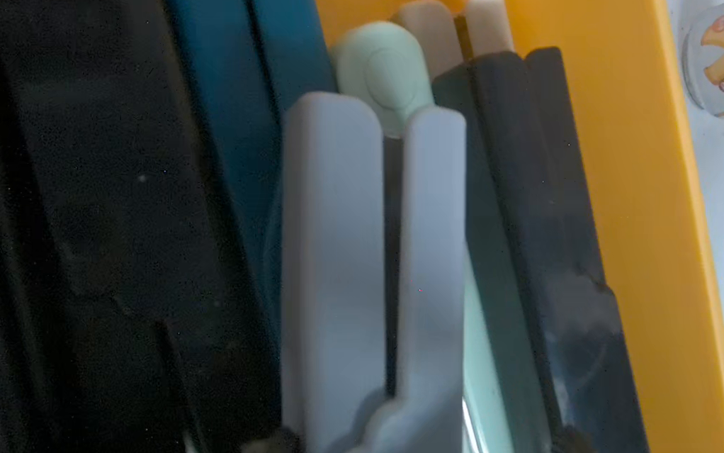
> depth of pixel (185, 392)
10.4 cm
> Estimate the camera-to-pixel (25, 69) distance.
9.1 cm
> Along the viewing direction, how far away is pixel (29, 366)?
8.9 cm
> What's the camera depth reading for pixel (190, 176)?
10.3 cm
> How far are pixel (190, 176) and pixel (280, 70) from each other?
3.0 cm
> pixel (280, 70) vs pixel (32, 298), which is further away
Pixel (280, 70)
